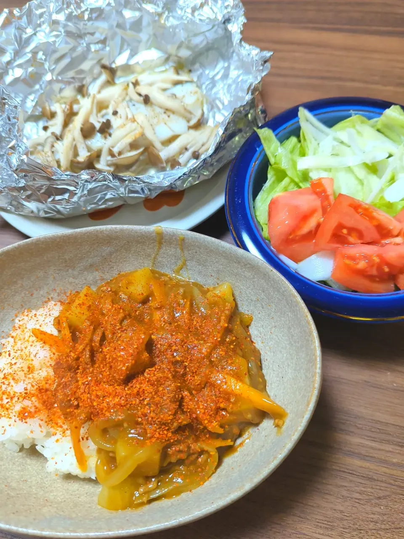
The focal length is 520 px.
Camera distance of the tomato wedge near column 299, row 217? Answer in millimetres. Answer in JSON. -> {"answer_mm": 287}
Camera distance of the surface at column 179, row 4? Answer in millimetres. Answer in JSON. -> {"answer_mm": 378}
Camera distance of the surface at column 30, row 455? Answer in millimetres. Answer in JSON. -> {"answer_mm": 257}
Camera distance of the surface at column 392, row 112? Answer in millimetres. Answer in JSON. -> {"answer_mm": 306}
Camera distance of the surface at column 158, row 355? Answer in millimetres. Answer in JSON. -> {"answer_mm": 249}
